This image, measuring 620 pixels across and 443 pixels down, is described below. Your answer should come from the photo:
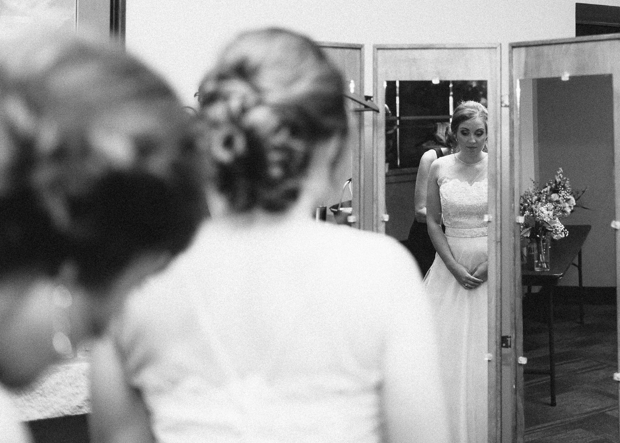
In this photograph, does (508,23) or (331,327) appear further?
(508,23)

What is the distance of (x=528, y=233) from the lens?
9.04 ft

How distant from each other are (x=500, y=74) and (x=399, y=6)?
58 centimetres

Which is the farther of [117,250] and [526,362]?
[526,362]

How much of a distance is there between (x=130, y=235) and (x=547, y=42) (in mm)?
2543

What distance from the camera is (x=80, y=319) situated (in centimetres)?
46

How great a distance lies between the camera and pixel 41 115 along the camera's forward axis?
43cm

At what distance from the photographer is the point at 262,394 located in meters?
0.83

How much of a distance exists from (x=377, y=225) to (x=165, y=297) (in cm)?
192

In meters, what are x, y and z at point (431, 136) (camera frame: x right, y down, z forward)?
(0.48, -0.33, 2.66)

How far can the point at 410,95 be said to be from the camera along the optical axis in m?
2.67

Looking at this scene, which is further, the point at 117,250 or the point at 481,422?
the point at 481,422

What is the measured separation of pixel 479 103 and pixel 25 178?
2.45 meters

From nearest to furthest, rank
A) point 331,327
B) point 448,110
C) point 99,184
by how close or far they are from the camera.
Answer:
point 99,184, point 331,327, point 448,110

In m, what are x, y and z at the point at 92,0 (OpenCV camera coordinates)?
(-0.72, -0.73, 2.23)

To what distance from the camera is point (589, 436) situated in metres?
3.17

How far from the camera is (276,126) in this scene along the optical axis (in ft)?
2.48

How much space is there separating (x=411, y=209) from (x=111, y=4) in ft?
4.39

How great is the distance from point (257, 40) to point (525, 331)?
2295 millimetres

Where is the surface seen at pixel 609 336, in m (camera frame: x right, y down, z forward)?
(1.20, 0.46, 2.70)

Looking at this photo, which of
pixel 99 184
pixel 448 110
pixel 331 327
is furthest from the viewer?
pixel 448 110

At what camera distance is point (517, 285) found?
8.97ft

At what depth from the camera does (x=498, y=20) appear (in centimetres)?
310
